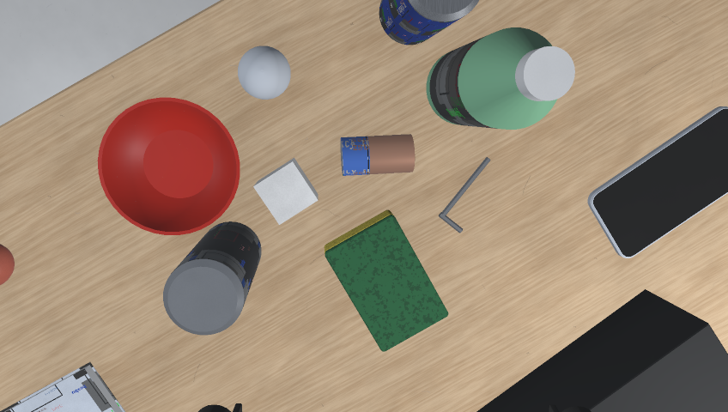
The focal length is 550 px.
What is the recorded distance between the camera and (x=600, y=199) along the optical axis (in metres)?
0.510

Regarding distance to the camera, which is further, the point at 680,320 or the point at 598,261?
the point at 598,261

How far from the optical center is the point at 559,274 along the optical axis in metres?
0.527

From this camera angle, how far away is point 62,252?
1.581ft

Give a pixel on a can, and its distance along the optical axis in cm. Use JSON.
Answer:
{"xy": [213, 280], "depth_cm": 36.2}

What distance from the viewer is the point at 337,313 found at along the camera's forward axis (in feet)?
1.687

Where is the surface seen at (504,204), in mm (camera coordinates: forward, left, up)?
(511, -130, 1)

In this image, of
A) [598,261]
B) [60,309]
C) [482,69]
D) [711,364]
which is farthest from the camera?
[598,261]

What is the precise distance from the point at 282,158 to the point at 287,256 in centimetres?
8.9

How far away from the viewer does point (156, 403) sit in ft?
1.683

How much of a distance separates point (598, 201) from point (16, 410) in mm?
557

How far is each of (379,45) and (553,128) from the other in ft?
0.574

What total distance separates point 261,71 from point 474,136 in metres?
0.196

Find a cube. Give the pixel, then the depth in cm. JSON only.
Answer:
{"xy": [286, 190], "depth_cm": 45.2}

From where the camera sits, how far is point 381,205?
500mm

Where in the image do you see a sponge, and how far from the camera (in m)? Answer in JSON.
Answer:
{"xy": [385, 281], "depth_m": 0.481}

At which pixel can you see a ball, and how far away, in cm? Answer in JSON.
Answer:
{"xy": [263, 72], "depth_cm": 43.0}

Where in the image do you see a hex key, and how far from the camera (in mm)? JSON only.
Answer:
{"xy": [460, 195], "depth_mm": 501}

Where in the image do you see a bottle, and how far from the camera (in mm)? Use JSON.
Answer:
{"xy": [500, 81], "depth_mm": 337}

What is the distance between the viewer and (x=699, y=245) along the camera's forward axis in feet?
1.758

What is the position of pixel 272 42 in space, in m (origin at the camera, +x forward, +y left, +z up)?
(0.468, 0.078, 0.139)

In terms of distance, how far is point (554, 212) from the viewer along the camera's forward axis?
1.694 ft

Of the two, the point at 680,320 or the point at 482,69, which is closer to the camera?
the point at 482,69
